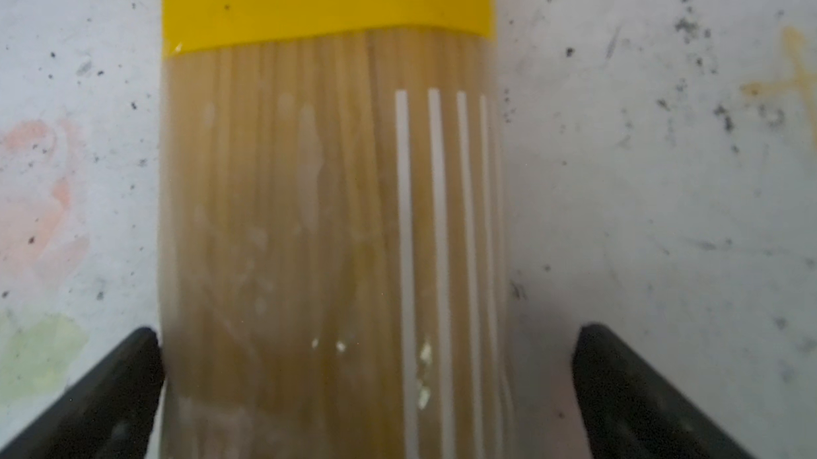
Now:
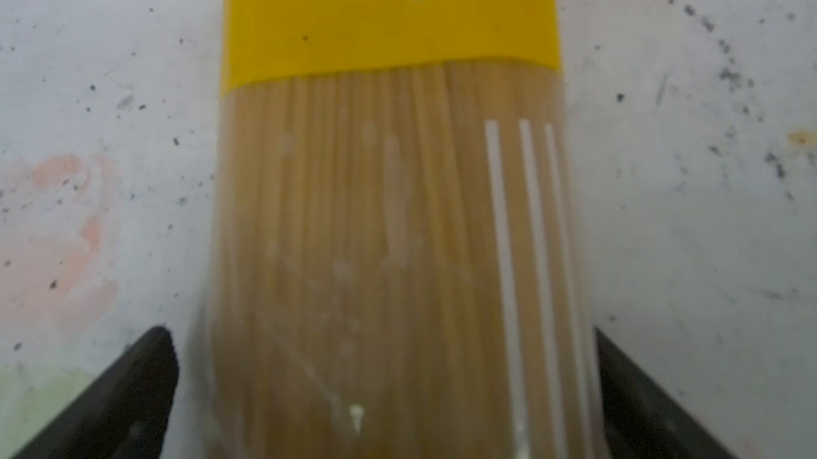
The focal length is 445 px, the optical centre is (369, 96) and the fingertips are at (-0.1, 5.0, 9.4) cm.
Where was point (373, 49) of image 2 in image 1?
[291, 18]
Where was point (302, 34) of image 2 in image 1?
[224, 4]
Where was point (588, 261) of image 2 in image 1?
[527, 214]
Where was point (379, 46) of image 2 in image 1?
[296, 15]
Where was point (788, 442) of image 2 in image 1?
[708, 380]
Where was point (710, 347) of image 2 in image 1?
[640, 294]
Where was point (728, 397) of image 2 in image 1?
[654, 339]
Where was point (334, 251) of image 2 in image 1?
[251, 217]
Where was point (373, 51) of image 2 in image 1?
[291, 20]
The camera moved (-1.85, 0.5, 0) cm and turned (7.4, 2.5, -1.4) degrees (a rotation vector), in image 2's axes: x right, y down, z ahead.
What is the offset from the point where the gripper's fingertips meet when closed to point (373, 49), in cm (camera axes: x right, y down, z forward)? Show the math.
Same point in image 1: (291, 18)
Lens distortion: small
Corrected for the turn = (291, 18) rotated by (-7.4, -2.5, 1.4) degrees = (273, 74)
Parallax in x = 273 - 373 = -100 px
Pixels from centre = 273 - 369 = -96 px
Depth = (focal length · move right - pixels from centre · move ahead) / parallax = (445 · (-1.85) - (-96) · 0) / (-100) = (-823.25 - 0) / (-100) = -823.25 / (-100) = 8.2 cm
Right of the camera = (x - centre x) · depth / focal length = (373 - 369) · 8.2 / 445 = 0.1 cm
Down from the camera = (y - centre y) · depth / focal length = (49 - 96) · 8.2 / 445 = -0.9 cm
From the fingertips = (right, down, depth) - fingertips = (0.1, -0.9, 8.2) - (-0.1, 5.0, 9.4) = (0.2, -5.9, -1.2) cm
Would closing now pinch that exact spot? no
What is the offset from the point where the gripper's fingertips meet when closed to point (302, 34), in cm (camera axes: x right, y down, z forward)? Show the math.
Same point in image 1: (224, 4)
Lens distortion: small
Corrected for the turn = (224, 4) rotated by (-7.4, -2.5, 1.4) degrees = (207, 58)
Parallax in x = 207 - 302 = -95 px
Pixels from centre = 207 - 369 = -162 px
Depth = (focal length · move right - pixels from centre · move ahead) / parallax = (445 · (-1.85) - (-162) · 0) / (-95) = (-823.25 - 0) / (-95) = -823.25 / (-95) = 8.7 cm
Right of the camera = (x - centre x) · depth / focal length = (302 - 369) · 8.7 / 445 = -1.3 cm
Down from the camera = (y - centre y) · depth / focal length = (34 - 96) · 8.7 / 445 = -1.2 cm
From the fingertips = (right, down, depth) - fingertips = (-1.3, -1.2, 8.7) - (-0.1, 5.0, 9.4) = (-1.2, -6.2, -0.7) cm
Would closing now pinch that exact spot? no
